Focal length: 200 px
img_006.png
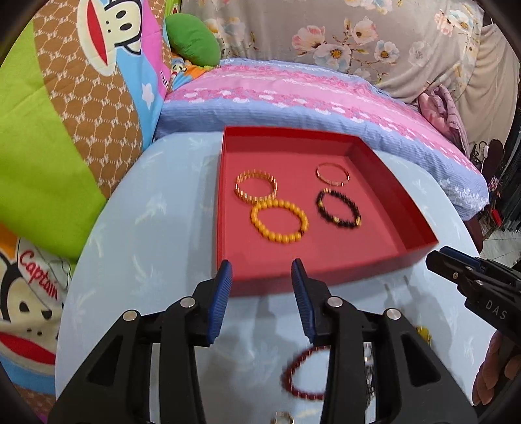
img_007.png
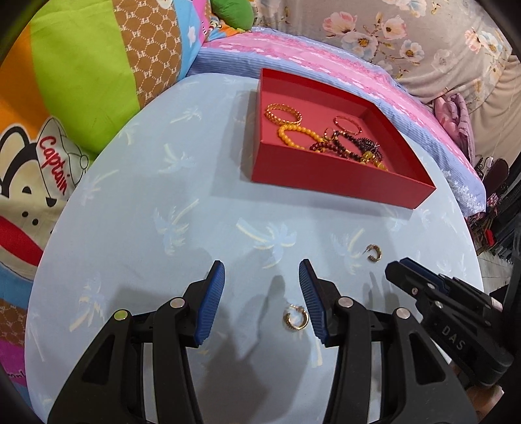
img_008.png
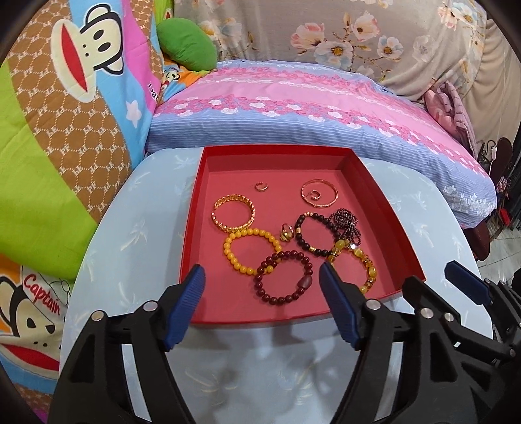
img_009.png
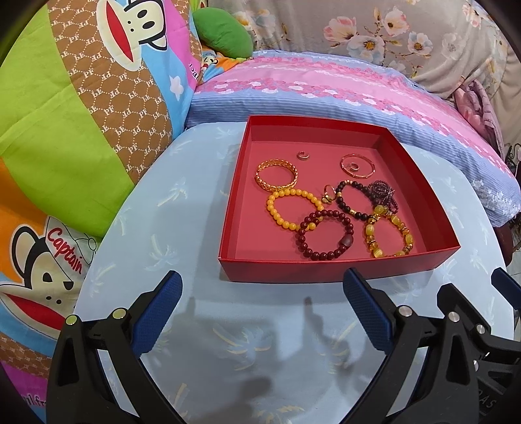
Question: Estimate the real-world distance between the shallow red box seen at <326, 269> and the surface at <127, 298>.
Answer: 0.199 m

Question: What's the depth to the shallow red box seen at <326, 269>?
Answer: 0.146 m

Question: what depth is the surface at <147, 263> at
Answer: 0.191 m

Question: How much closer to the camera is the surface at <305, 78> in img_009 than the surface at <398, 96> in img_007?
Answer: 0.123 m

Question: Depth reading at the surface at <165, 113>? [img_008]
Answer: 0.409 m

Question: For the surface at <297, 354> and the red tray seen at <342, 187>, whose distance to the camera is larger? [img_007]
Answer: the red tray seen at <342, 187>

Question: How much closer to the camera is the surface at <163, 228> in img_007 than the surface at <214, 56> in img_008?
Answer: 0.547 m

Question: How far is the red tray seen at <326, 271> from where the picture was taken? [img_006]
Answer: 0.141 m

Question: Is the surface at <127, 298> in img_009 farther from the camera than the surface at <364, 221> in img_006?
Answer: no

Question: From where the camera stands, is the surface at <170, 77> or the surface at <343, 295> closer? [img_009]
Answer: the surface at <343, 295>

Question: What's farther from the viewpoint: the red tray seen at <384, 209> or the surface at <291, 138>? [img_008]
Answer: the surface at <291, 138>

